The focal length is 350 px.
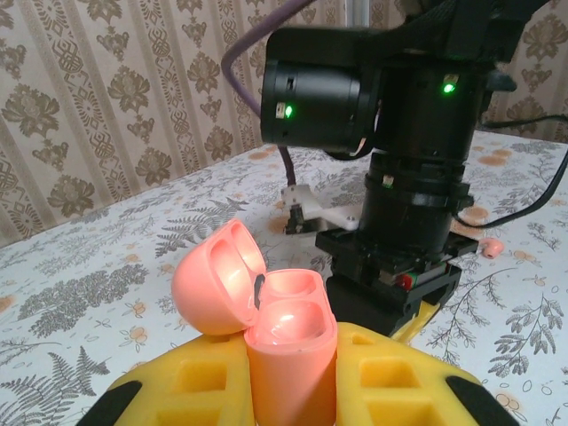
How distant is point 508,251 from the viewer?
0.363 meters

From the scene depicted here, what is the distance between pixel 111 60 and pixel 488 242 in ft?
1.910

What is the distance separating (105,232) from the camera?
487 mm

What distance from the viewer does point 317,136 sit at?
0.644ft

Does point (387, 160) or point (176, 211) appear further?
point (176, 211)

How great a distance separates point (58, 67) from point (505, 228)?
2.081 feet

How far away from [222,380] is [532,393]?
0.262 meters

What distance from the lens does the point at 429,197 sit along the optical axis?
196 millimetres

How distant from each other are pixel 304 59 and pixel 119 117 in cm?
48.4

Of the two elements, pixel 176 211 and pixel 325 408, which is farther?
pixel 176 211

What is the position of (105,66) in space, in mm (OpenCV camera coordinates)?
(-282, -229, 532)

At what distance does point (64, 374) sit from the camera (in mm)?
288

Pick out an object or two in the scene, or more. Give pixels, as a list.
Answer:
- charging case (288, 342)

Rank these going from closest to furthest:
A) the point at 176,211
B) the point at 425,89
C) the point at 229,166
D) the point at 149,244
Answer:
the point at 425,89 → the point at 149,244 → the point at 176,211 → the point at 229,166

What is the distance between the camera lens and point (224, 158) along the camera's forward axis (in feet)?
2.394

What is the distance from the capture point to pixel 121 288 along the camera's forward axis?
1.235 ft

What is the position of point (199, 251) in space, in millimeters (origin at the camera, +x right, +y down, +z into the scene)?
(-18, 8, 73)

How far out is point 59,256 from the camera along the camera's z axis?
0.444 metres
